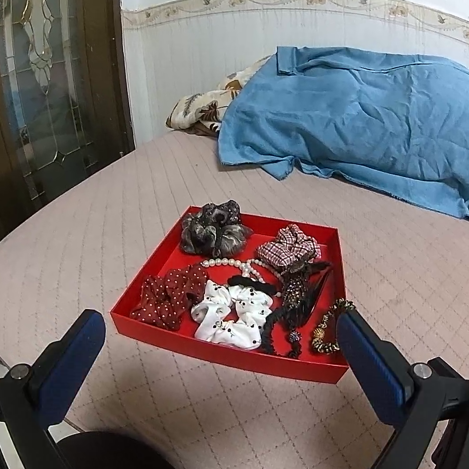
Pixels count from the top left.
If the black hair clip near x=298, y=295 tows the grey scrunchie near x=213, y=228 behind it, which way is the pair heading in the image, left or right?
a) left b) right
b
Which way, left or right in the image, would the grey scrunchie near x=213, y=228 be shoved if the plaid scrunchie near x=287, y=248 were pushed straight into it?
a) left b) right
a
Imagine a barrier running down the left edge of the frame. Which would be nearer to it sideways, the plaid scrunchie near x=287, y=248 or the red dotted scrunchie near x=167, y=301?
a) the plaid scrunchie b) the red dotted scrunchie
b
